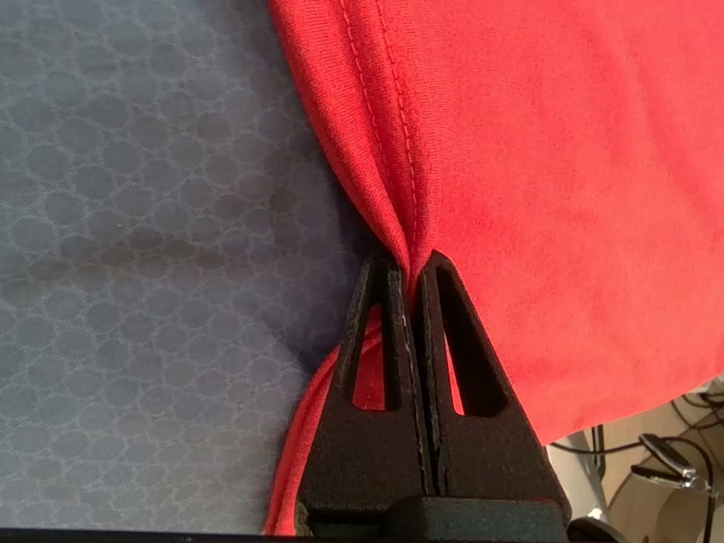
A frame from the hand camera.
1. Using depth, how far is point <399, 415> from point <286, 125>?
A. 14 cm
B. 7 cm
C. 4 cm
B
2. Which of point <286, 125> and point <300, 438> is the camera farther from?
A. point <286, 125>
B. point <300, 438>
B
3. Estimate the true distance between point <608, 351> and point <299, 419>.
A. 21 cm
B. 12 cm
B
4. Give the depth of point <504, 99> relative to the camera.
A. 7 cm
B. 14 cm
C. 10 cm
B
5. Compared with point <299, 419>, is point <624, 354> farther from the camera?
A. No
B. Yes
B
